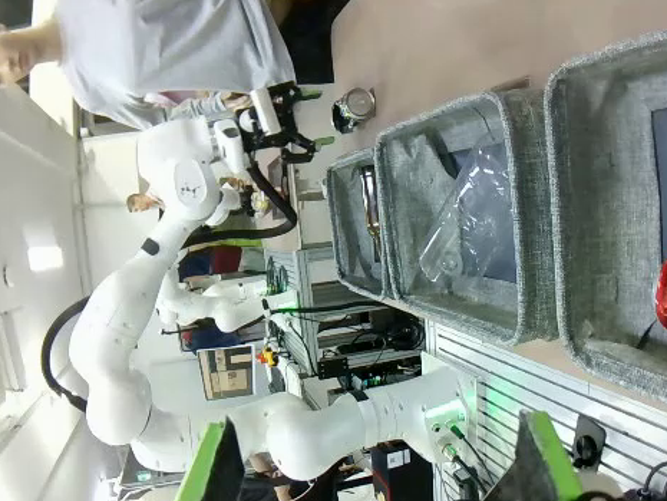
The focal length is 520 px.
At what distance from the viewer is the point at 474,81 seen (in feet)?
1.945

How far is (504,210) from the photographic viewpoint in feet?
1.833

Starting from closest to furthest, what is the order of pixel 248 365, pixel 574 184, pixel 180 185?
1. pixel 574 184
2. pixel 180 185
3. pixel 248 365

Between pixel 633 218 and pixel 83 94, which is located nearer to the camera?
pixel 633 218

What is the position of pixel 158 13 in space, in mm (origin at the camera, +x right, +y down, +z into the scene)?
(-357, -482, 940)

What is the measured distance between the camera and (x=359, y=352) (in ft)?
8.008

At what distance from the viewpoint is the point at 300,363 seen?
7.730ft

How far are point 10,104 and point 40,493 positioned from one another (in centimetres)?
272.4

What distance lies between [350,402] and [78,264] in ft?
15.224

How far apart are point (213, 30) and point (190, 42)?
5.3 cm

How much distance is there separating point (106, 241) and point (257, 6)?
4787 mm

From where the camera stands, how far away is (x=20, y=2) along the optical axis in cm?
476.7

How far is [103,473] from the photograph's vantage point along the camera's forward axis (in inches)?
158.73

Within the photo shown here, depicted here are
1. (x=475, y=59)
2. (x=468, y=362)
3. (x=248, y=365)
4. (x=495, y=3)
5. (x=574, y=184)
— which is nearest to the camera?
(x=574, y=184)

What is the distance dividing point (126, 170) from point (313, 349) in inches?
155.44

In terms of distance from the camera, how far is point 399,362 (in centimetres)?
253.3

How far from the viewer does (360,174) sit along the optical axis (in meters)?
0.927

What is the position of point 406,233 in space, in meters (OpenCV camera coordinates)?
(0.095, -0.023, 0.669)

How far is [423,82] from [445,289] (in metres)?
0.296

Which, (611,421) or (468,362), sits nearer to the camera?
(611,421)

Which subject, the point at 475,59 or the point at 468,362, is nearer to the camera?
the point at 475,59

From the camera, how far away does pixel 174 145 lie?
0.825m

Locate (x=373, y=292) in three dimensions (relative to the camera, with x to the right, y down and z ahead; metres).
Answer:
(0.063, 0.065, 0.813)
